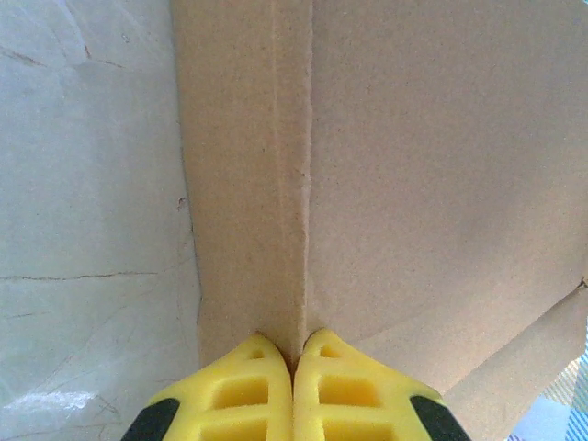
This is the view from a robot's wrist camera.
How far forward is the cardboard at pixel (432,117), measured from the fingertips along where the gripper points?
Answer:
Roughly 43 millimetres.
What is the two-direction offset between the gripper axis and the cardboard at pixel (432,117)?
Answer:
It's 43 millimetres to the right and 53 millimetres up in the gripper's frame.
